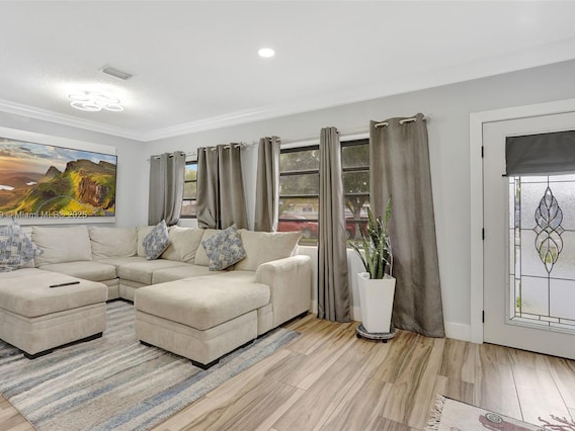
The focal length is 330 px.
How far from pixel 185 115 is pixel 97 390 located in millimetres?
3536

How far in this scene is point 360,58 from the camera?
9.47ft

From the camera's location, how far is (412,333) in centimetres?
319

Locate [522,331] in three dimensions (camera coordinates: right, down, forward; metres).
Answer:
(1.96, 0.97, 2.81)

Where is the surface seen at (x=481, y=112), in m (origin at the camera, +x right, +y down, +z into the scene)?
(1.72, -0.91, 2.98)

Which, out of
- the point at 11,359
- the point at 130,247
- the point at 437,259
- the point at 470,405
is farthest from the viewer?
the point at 130,247

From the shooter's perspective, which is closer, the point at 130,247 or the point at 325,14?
the point at 325,14

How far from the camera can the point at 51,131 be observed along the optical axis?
178 inches

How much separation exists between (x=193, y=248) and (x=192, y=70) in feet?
7.46

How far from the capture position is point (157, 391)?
2.11 meters

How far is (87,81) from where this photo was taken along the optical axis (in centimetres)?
335

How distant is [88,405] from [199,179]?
3.28 metres

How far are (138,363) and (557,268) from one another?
335 centimetres

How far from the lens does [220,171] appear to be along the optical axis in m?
4.55

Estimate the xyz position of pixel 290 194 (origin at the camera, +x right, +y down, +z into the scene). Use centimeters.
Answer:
(3, -27, 429)

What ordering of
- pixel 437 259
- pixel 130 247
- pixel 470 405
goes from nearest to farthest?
pixel 470 405, pixel 437 259, pixel 130 247

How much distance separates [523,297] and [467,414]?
4.54 feet

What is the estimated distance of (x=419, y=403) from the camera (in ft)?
6.68

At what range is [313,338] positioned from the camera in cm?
307

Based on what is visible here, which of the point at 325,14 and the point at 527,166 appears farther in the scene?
the point at 527,166

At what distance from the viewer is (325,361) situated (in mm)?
2596

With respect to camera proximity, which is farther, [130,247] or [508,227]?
[130,247]

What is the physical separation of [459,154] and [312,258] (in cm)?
188
